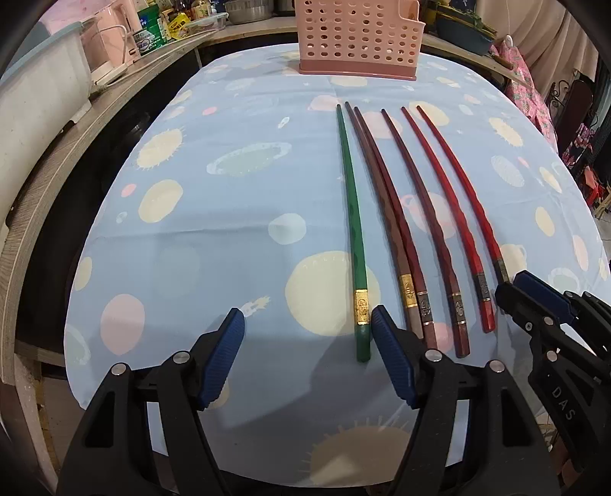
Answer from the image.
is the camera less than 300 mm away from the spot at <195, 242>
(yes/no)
Yes.
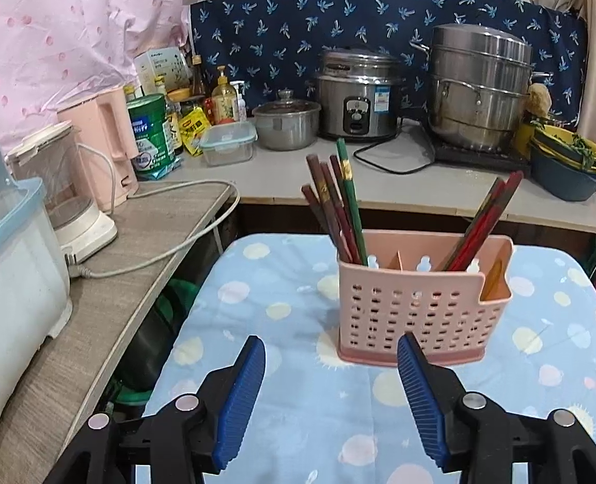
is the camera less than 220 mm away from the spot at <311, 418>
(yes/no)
No.
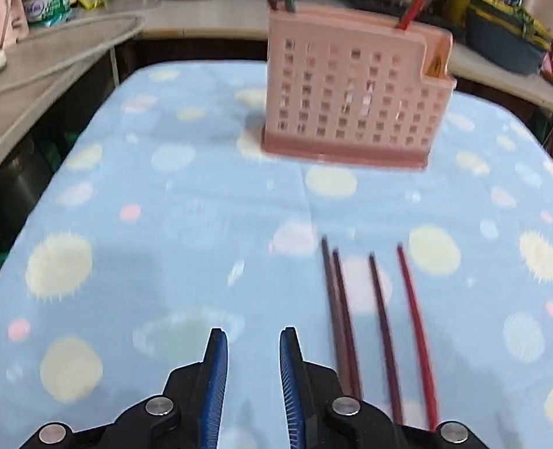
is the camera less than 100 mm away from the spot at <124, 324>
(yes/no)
No.
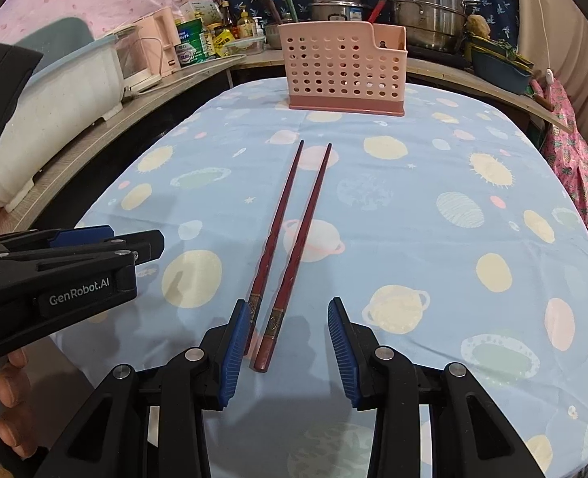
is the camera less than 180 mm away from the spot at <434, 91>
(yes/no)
No.
